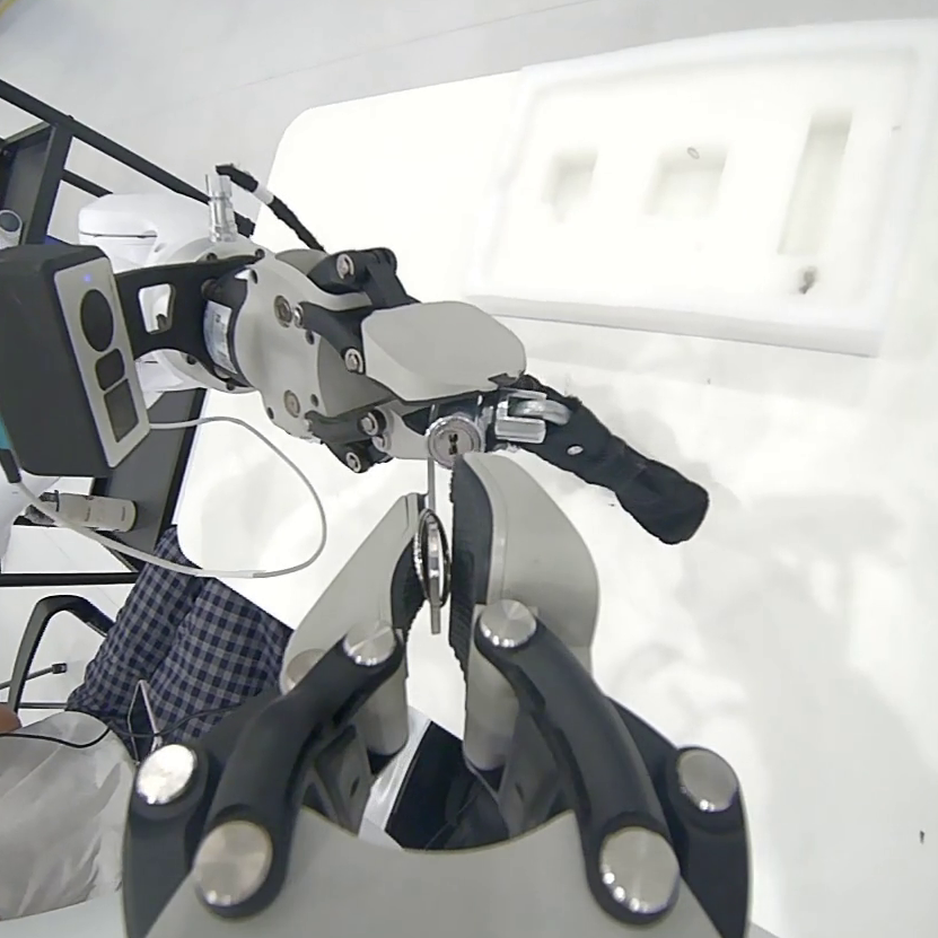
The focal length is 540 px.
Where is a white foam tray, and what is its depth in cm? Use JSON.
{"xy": [717, 186], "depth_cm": 37.0}
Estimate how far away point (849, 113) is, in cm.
32.4
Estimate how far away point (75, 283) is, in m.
0.155
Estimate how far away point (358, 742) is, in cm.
8.2
